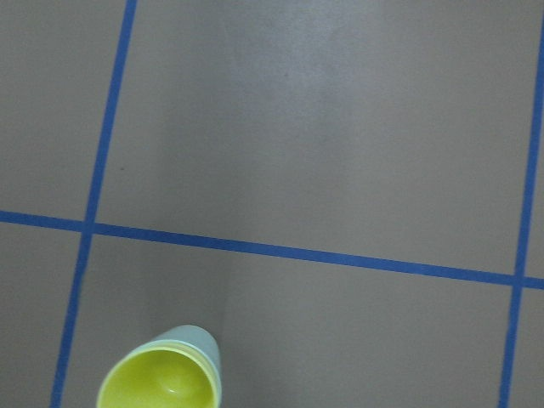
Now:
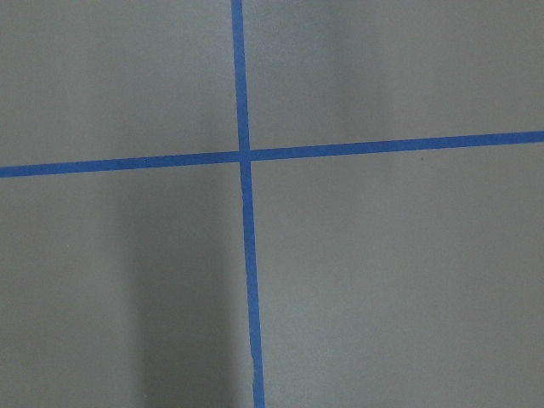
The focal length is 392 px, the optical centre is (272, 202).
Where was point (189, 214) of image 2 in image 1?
[458, 328]
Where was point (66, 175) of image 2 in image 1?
[343, 267]
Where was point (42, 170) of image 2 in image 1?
[320, 257]
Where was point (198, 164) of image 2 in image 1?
[474, 280]
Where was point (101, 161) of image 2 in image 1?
[381, 259]
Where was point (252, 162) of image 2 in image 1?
[526, 288]
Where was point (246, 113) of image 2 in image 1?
[527, 240]
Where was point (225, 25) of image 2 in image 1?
[521, 152]
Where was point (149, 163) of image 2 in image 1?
[427, 270]
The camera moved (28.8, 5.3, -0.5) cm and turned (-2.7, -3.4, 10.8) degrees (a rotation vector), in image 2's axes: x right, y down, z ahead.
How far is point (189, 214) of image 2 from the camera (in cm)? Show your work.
Same point in image 1: (458, 328)
Lens distortion: small
With the camera's turn undone = (458, 328) rotated by (2.7, 3.4, -10.8) degrees = (504, 272)
Shift in x = 504 - 189 = 315 px
Pixels from centre = 504 - 272 = 232 px
Depth = (focal length × move right - pixels from centre × move ahead) / shift = (392 × 28.8 - 232 × (-0.5)) / 315 = (11289.6 - (-116)) / 315 = 11405.6 / 315 = 36.2 cm
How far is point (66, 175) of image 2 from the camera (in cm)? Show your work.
Same point in image 1: (343, 267)
Lens distortion: small
With the camera's turn undone = (343, 267) rotated by (2.7, 3.4, -10.8) degrees = (376, 232)
Shift in x = 376 - 66 = 310 px
Pixels from centre = 376 - 272 = 104 px
Depth = (focal length × move right - pixels from centre × move ahead) / shift = (392 × 28.8 - 104 × (-0.5)) / 310 = (11289.6 - (-52)) / 310 = 11341.6 / 310 = 36.6 cm
